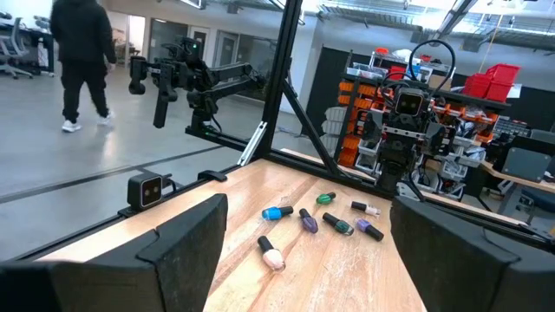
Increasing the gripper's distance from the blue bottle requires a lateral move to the right.
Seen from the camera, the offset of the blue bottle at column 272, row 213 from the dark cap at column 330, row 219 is 10.9 cm left, 1.8 cm up and 3.2 cm back.
